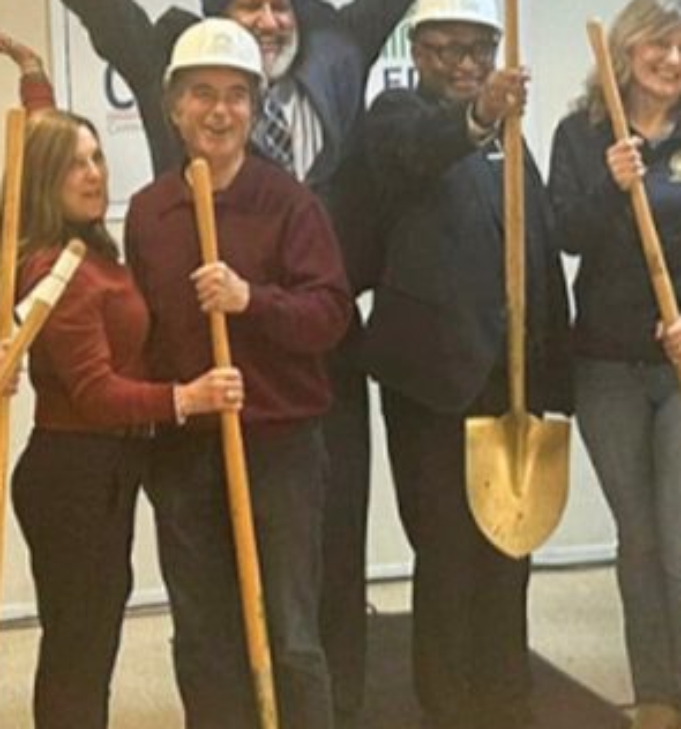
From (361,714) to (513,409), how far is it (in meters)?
0.82

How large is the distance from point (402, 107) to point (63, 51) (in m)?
1.71

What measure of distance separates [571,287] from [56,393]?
1365 mm

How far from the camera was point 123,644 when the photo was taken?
4.83m

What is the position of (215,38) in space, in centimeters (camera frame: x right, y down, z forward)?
(-22, -57, 310)

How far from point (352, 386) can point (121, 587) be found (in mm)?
750

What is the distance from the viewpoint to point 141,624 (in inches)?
200

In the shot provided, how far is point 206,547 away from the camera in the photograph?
126 inches

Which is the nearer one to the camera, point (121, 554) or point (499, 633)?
point (121, 554)

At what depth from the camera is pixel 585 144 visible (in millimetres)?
3630

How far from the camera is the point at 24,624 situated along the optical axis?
5070mm

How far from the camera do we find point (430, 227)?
11.6 ft

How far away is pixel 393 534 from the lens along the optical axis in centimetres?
542

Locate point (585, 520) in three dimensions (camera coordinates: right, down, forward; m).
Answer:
(0.76, 0.48, 5.55)

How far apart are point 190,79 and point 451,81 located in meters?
0.66

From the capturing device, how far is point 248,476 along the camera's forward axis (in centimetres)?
317

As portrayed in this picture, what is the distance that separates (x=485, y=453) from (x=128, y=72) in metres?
1.03

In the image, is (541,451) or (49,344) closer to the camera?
(49,344)

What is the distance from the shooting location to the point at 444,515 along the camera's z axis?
3.63m

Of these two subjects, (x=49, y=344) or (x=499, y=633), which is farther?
(x=499, y=633)

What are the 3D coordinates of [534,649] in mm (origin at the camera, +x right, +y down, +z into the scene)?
(502, 739, 4608)
